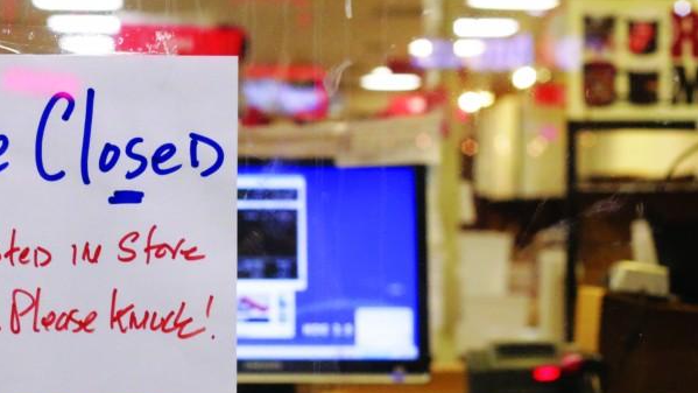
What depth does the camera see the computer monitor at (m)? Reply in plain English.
Roughly 2.2 m.
